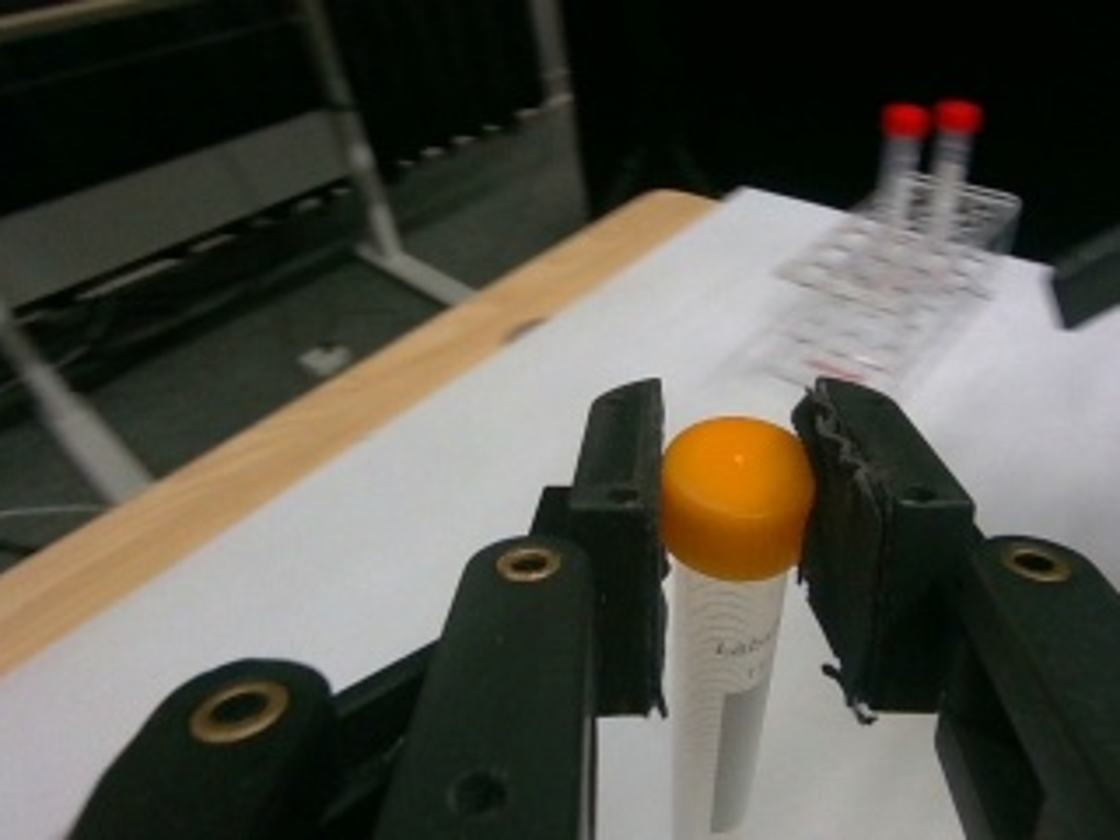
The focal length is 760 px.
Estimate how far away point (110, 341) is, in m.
1.68
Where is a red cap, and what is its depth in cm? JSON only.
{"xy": [904, 117], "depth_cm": 44.0}
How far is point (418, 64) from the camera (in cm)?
217.8
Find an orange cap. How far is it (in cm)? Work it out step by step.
Position in the image: (740, 481)
Opposite edges: (738, 418), (738, 579)
Apparent size = 579 - 418 = 161 px
Real size ≈ 2.0 cm
Depth = focal length × real size / apparent size = 760 × 2.0 / 161 = 9.4 cm
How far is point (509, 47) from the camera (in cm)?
240.0
